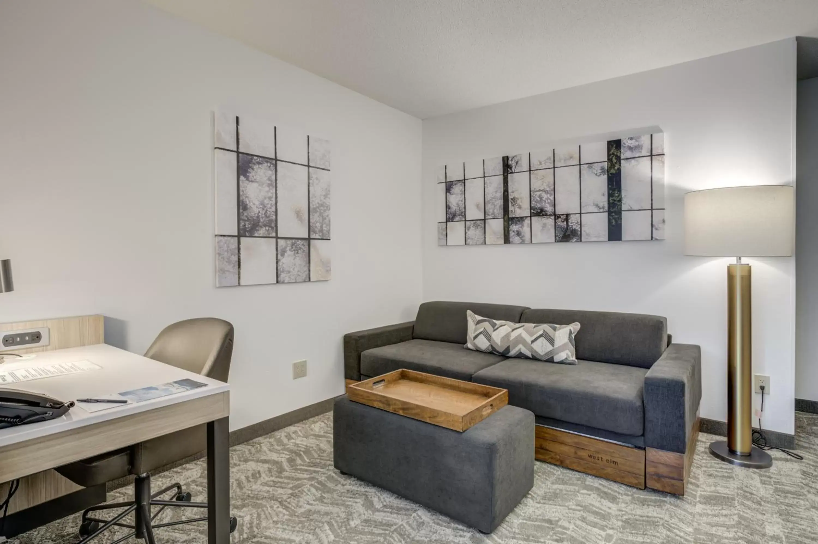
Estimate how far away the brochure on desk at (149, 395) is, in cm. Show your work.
Edges: (82, 407), (205, 383)
Physical span ~ 37.6 cm
Span in the image = sqrt((205 - 82)**2 + (407 - 383)**2) = 125 px
Focal length ~ 440 px
Distance = focal length * physical span / span in the image = 440 * 37.6 / 125 = 132.4 cm
